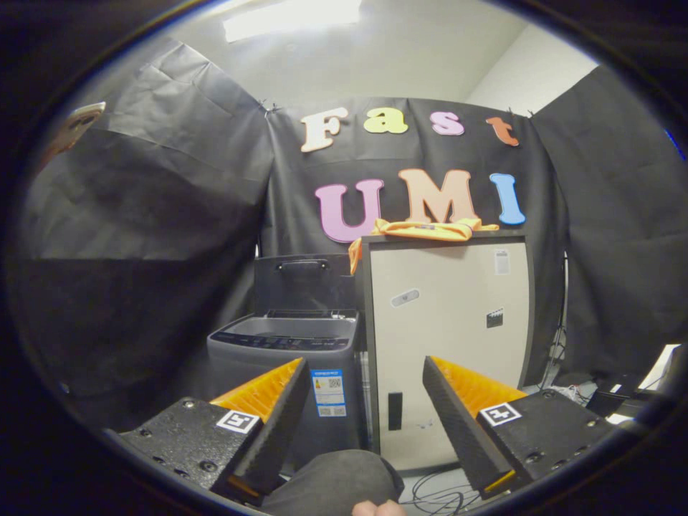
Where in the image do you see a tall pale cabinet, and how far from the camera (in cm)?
(448,337), 40.1 cm

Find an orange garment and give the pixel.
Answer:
(430, 231)

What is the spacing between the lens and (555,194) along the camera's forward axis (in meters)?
0.799

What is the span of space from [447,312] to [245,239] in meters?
0.791

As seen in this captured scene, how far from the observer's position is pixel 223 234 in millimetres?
760

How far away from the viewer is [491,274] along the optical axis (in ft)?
1.299

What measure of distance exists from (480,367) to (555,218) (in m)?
0.992

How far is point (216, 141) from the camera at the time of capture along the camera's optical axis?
689 millimetres

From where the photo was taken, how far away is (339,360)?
441 mm

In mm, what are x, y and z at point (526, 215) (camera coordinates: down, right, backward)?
(-243, 838, -836)

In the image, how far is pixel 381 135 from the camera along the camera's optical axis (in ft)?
3.199

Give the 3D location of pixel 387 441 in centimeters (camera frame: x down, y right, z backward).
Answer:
(51.5, 9.0, -39.7)

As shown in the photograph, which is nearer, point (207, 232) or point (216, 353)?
point (216, 353)

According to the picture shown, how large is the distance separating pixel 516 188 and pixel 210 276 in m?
1.351

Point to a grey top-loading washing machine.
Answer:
(287, 358)

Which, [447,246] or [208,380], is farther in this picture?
[208,380]

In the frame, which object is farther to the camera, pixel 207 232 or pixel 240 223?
pixel 240 223

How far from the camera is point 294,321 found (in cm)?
72.7

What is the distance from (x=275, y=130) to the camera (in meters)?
1.061

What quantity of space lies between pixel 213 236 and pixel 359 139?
807 millimetres
